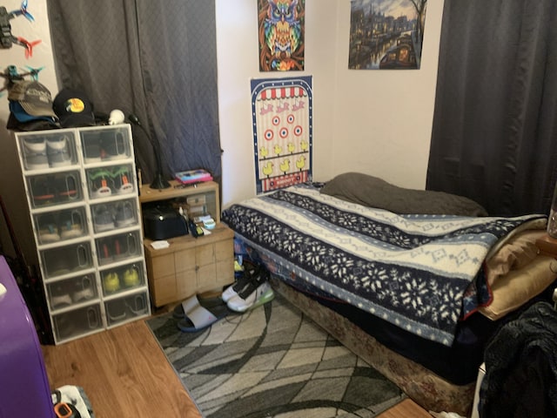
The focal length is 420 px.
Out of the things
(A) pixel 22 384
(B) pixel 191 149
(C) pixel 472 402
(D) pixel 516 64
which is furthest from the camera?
(B) pixel 191 149

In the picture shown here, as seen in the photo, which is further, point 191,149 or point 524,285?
point 191,149

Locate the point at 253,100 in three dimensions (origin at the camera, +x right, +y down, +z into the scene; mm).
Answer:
(-184, -802, 3104)

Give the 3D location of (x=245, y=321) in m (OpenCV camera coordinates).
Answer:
(-0.19, 0.67, 2.47)

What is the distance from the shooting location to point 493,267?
5.80 ft

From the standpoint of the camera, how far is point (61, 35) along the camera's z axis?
2.27 metres

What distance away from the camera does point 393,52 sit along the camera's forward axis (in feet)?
9.78

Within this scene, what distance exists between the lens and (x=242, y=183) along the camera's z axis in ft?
10.5

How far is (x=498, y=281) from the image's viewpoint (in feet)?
5.77

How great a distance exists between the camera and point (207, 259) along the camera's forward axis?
264 cm

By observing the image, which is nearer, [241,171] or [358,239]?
[358,239]

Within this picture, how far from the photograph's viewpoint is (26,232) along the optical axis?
8.09 ft

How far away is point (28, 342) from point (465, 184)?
8.16 feet

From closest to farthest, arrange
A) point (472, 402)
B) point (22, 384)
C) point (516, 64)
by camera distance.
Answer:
point (22, 384)
point (472, 402)
point (516, 64)

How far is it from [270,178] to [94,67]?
4.89ft

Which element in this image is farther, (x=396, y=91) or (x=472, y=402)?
(x=396, y=91)

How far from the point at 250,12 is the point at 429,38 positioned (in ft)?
4.01

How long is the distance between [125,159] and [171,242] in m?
0.59

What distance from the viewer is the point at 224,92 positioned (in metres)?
2.96

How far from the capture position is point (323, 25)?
10.8 ft

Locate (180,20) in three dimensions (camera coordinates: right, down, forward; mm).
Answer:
(-597, -1149, 2557)

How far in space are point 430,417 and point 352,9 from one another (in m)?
2.83

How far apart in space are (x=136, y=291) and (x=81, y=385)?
586mm
